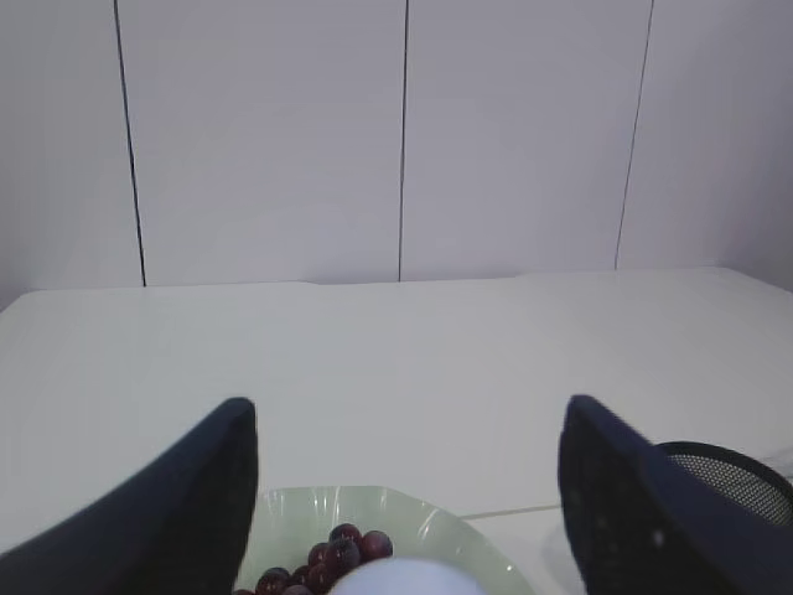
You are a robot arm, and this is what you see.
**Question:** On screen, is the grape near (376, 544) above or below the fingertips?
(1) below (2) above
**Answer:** 1

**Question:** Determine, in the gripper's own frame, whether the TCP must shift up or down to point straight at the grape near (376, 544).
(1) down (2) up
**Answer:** 1

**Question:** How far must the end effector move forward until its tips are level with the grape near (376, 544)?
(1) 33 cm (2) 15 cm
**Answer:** 2

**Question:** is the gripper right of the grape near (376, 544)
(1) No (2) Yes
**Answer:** 2

